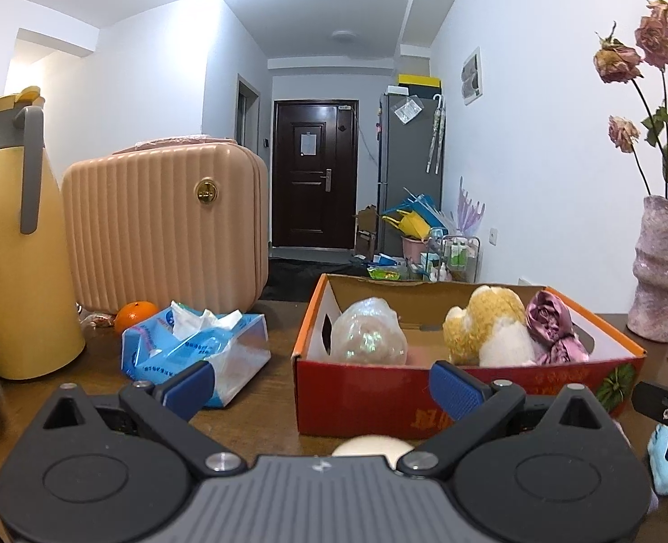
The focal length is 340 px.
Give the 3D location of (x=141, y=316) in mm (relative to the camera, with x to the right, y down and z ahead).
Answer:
(-220, 50, 340)

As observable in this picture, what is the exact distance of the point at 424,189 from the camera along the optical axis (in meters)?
2.871

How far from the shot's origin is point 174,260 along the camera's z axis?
0.388 m

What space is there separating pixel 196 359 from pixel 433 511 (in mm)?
267

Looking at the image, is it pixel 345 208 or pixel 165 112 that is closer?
pixel 165 112

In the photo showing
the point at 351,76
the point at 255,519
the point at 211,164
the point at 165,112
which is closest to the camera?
the point at 255,519

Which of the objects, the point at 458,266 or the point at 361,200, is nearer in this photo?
the point at 458,266

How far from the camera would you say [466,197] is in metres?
2.180

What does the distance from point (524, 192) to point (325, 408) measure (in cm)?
149.8

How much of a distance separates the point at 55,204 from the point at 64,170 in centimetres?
335.7

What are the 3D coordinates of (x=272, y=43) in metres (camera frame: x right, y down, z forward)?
(-0.731, -2.822, 3.437)

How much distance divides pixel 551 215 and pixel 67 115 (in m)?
3.943

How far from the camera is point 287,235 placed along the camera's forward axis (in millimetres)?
4800

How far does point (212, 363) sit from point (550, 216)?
132.8 centimetres

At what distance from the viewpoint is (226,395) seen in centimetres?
26.9

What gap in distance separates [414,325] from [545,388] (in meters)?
0.238

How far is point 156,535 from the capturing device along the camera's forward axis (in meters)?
0.034

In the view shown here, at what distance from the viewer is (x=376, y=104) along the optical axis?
4.198 meters

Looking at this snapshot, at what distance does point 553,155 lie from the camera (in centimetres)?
107.6

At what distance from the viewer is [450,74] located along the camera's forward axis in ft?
7.761

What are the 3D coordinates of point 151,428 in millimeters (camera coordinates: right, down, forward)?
(-44, 38, 67)

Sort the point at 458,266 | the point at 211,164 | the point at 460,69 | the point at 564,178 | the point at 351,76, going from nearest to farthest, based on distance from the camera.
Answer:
1. the point at 211,164
2. the point at 564,178
3. the point at 458,266
4. the point at 460,69
5. the point at 351,76

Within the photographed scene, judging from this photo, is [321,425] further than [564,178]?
No
